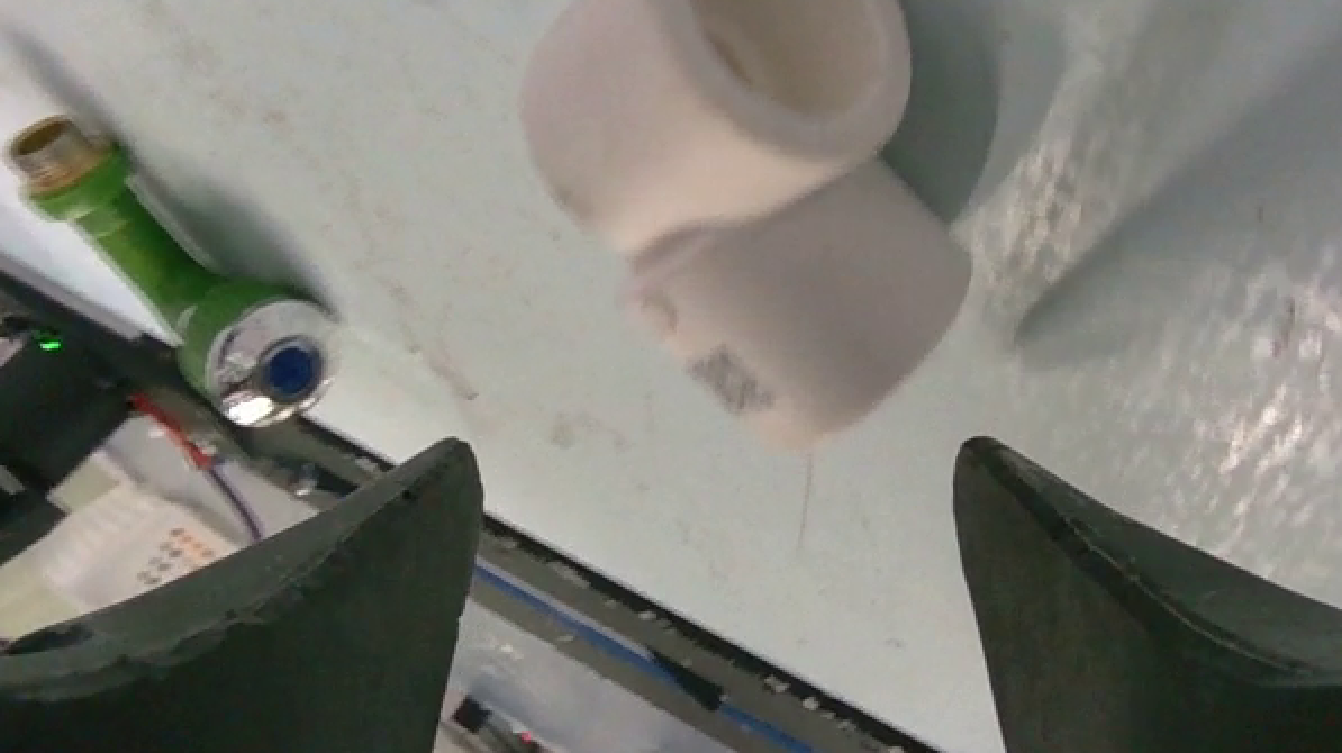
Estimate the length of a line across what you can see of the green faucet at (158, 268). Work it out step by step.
Actual span ≈ 10.5 cm
Endpoints: (8, 149), (319, 397)
Span in the image = √((319 - 8)² + (397 - 149)²) = 398 px
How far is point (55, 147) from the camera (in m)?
0.259
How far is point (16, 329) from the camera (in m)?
0.502
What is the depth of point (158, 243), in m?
0.286
